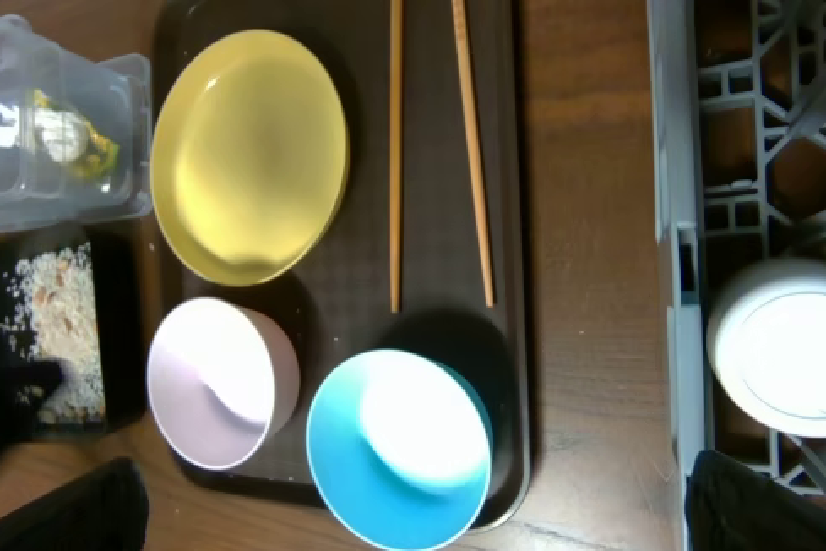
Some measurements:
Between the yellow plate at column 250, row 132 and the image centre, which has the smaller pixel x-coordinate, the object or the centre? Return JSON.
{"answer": "the object"}
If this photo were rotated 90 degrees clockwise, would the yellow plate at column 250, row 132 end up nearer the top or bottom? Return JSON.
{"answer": "top"}
